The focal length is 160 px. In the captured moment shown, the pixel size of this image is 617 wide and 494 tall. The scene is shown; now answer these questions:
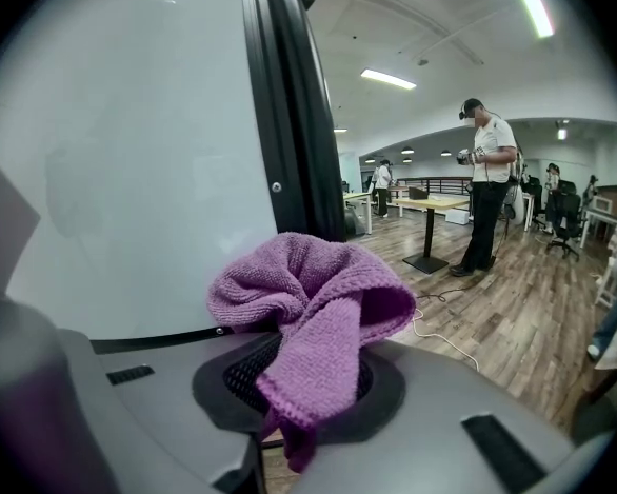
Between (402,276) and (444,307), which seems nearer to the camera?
(444,307)

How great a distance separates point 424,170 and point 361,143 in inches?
86.38

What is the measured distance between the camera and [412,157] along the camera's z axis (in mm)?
4134

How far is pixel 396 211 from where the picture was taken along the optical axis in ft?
14.95

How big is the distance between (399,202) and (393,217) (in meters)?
2.69

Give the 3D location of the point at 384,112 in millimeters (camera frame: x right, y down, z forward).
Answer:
(2156, -3758, 3439)

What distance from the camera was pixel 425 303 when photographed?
43.73 inches

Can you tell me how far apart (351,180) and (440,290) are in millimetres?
5090

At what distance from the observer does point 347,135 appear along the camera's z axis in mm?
4764

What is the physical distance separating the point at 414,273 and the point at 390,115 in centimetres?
450.6

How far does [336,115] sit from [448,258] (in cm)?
541.6

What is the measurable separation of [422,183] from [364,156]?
2.12 metres

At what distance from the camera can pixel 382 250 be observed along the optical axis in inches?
85.50

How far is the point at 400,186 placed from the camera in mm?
3649

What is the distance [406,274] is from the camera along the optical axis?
1.51 metres

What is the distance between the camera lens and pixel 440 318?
94.2cm

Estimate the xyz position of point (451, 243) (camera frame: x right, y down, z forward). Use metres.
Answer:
(2.191, -0.052, 1.991)

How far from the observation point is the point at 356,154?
495.8cm

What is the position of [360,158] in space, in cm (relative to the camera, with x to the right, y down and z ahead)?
(187.0, -315.1, 514.0)
